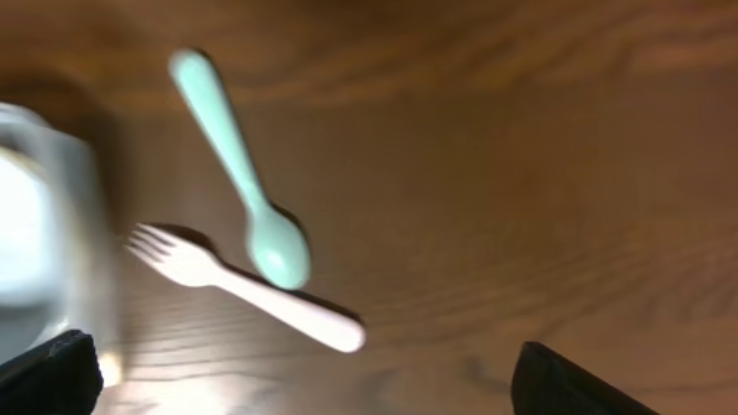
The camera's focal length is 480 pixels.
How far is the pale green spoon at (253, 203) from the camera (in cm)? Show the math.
Physical size ≈ 16.5 cm
Endpoints: (174, 53), (298, 288)
Apparent size = √((298 − 174)² + (288 − 53)²) = 266 px
Distance from the camera = focal length × physical size ÷ apparent size = 480 × 16.5 ÷ 266 = 29.8 cm
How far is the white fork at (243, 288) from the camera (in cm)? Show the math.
Physical size ≈ 16.4 cm
Endpoints: (131, 239), (364, 342)
Apparent size = √((364 − 131)² + (342 − 239)²) = 255 px
Distance from the camera = focal length × physical size ÷ apparent size = 480 × 16.4 ÷ 255 = 30.9 cm
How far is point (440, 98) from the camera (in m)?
0.307
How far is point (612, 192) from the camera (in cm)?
32.3
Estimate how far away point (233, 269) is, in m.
0.303
